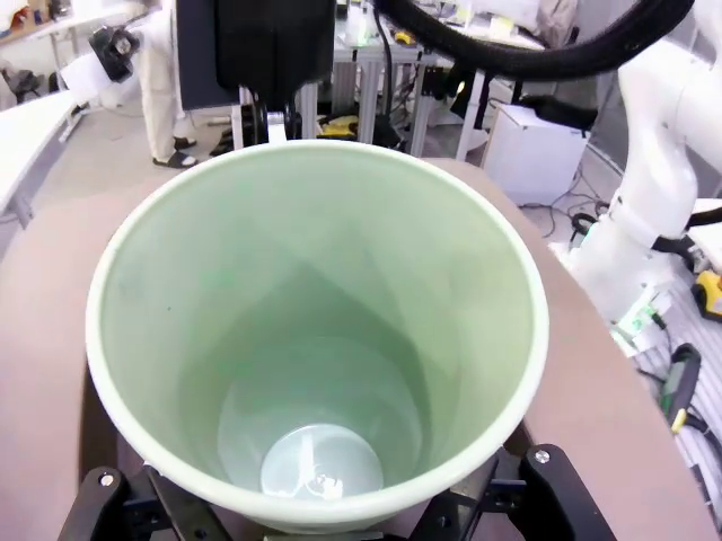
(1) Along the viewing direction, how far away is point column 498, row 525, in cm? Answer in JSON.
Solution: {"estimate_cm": 21.9}
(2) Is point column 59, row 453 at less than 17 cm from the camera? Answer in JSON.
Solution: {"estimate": false}
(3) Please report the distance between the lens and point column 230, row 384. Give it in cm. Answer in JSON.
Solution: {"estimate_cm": 14.3}
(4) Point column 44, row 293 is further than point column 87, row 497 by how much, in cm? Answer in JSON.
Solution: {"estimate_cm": 24.2}
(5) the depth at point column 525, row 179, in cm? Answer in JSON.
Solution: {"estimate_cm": 196.9}
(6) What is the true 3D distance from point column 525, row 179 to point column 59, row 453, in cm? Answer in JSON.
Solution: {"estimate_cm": 217.0}
